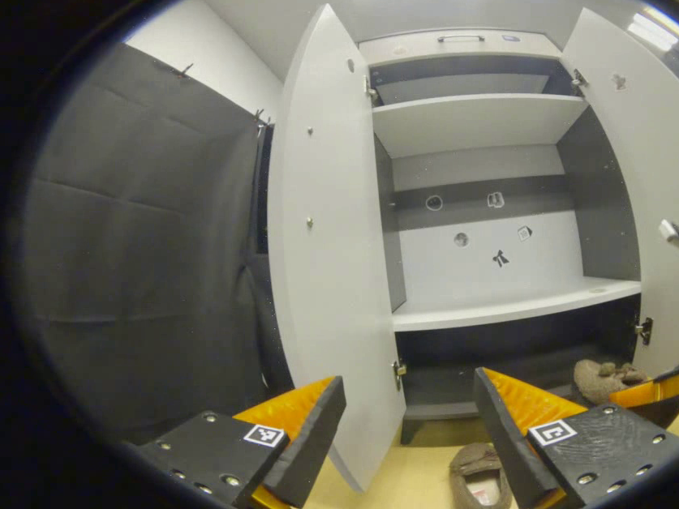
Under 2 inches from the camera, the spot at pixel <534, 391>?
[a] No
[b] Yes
a

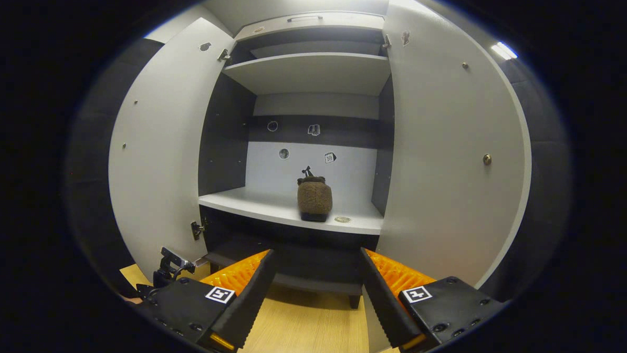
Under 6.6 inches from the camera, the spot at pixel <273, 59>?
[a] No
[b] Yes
a

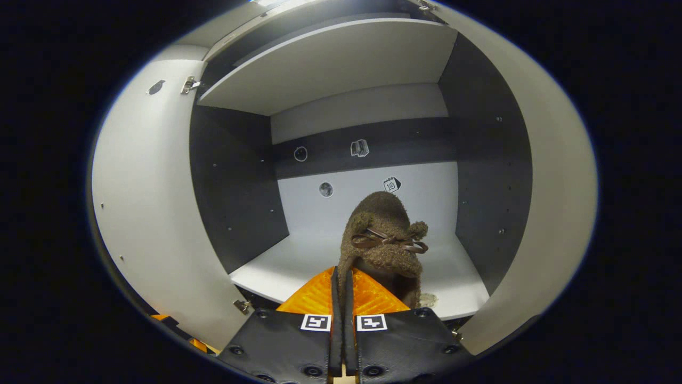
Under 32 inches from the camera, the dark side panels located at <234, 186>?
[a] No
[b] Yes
b

